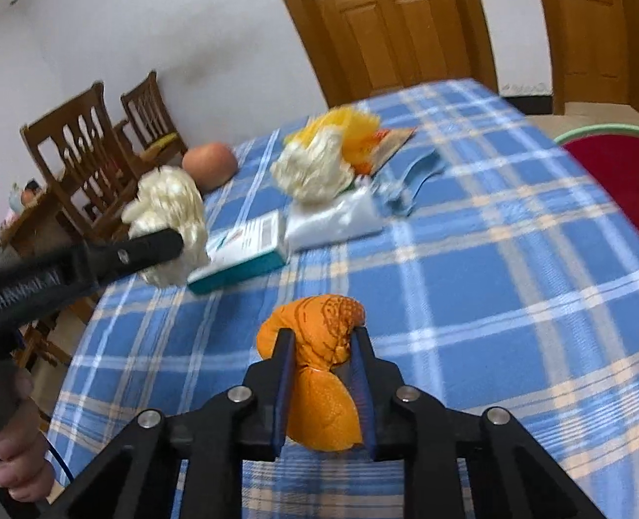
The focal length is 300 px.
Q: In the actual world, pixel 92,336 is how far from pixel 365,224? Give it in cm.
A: 33 centimetres
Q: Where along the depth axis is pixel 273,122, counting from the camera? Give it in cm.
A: 172 centimetres
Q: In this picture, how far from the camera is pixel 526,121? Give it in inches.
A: 10 inches
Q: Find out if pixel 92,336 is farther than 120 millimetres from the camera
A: yes
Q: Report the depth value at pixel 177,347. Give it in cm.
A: 21 centimetres
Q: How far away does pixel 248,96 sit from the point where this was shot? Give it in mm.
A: 1598 millimetres
